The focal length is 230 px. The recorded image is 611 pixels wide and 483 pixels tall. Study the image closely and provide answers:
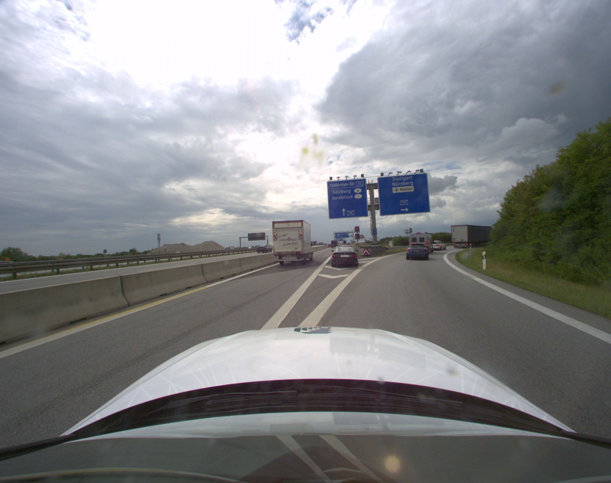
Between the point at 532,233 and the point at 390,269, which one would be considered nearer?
the point at 390,269

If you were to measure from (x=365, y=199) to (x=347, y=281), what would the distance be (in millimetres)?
26434

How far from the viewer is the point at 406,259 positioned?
65.4ft

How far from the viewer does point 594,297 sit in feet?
17.1

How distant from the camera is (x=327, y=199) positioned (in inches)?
1342

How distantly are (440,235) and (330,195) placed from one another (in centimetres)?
4125

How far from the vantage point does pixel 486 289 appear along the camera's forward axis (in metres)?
7.02

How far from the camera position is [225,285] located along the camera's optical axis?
28.9 feet

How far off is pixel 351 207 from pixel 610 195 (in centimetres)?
2559

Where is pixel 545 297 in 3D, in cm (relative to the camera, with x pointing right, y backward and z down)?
(613, -595, 146)

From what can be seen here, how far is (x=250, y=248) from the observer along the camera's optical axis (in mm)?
55341

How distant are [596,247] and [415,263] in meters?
8.10

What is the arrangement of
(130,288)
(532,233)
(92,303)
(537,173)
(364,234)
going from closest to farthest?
1. (92,303)
2. (130,288)
3. (532,233)
4. (537,173)
5. (364,234)

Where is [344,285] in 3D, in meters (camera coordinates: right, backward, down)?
(1.23, -8.06, 1.59)

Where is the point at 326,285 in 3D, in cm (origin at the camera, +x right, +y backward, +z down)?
(61, -815, 159)

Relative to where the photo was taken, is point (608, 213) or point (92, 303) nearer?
point (92, 303)

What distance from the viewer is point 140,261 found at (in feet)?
69.0

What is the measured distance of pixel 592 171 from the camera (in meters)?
9.74

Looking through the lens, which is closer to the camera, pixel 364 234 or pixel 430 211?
pixel 430 211

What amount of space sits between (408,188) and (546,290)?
2878cm

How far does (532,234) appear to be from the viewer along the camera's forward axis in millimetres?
16145

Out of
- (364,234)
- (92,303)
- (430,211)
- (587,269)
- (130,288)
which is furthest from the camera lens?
(364,234)

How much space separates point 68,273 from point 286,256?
14914mm
